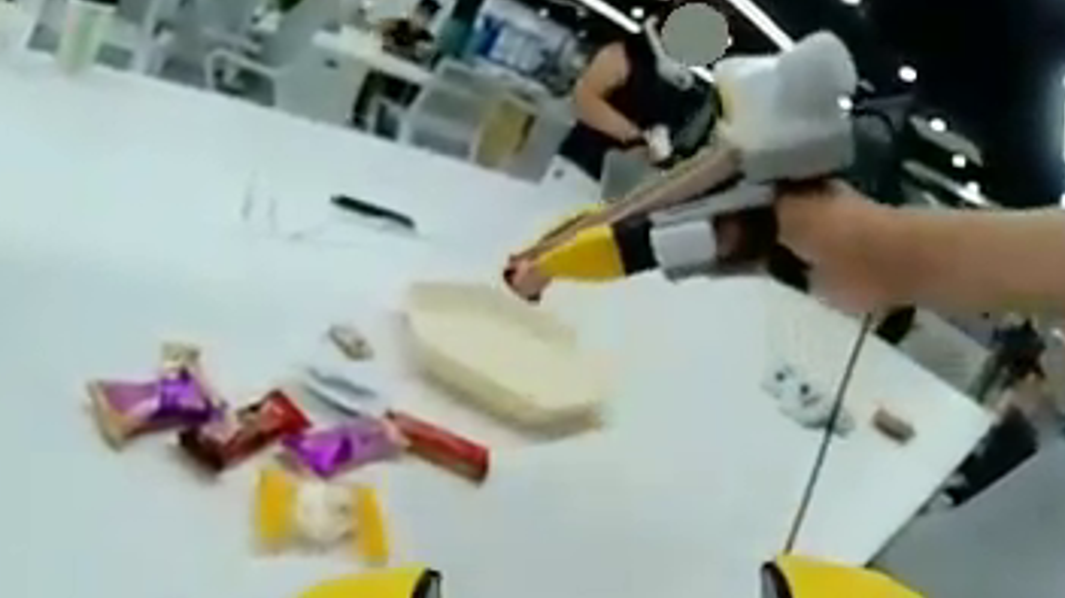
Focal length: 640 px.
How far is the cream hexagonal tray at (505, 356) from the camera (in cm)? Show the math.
Actual size: about 20.3 cm
Edge pixels: (405, 305), (603, 404)
Size in pixels = sqrt((603 - 405)^2 + (404 - 305)^2) = 221 px
Distance from the camera = focal length * actual size / size in pixels = 640 * 20.3 / 221 = 58.8 cm
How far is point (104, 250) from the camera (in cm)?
41.2
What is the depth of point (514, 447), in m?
0.470
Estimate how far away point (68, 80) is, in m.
0.690
